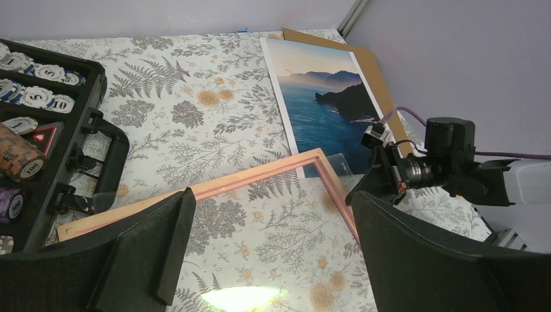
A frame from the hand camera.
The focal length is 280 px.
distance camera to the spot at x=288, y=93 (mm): 639
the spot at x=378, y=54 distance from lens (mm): 844
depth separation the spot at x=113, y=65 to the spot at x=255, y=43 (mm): 180
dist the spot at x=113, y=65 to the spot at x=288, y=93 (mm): 352
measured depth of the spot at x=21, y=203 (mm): 315
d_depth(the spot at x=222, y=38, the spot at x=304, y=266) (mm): 202
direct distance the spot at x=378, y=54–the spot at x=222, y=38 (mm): 478
